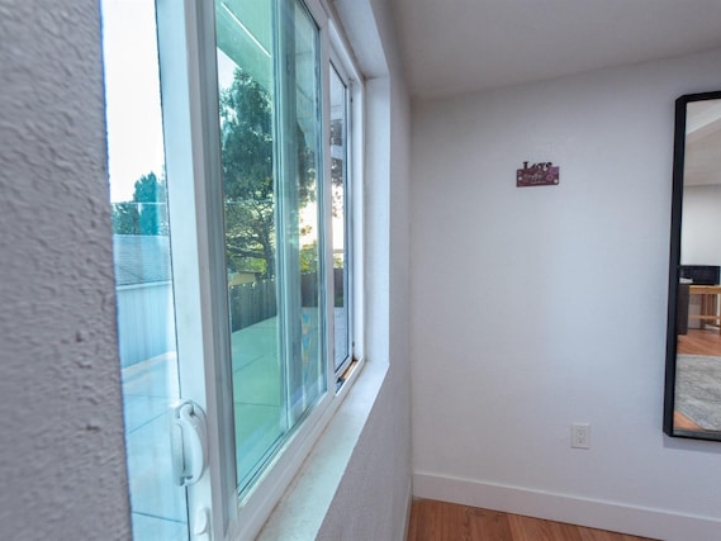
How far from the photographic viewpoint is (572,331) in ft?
5.54

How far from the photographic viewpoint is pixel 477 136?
1.75 metres

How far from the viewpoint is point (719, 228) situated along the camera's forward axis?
1.49m

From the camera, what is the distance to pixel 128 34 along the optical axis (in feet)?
1.15

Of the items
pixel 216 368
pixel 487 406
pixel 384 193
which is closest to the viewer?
pixel 216 368

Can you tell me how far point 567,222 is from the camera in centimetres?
166

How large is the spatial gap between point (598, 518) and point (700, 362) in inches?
34.9

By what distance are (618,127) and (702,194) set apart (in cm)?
45

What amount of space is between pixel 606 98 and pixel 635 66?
165mm

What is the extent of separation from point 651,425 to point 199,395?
204 centimetres

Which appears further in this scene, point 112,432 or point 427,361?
point 427,361

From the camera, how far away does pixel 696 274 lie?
1.53m

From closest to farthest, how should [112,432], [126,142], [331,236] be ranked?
[112,432]
[126,142]
[331,236]

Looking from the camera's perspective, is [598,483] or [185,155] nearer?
[185,155]

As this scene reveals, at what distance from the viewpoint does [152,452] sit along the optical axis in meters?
0.39

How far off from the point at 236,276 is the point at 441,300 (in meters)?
1.48

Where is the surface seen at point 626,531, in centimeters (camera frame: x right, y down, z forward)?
(128, 125, 166)

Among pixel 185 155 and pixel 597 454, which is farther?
pixel 597 454

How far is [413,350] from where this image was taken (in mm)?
1905

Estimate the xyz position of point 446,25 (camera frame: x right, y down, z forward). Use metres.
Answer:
(0.31, -0.87, 1.24)

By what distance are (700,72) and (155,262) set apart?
2182 mm

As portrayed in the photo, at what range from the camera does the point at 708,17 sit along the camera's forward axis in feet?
4.10

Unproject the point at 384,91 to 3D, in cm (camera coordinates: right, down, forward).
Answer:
(8, -62, 121)
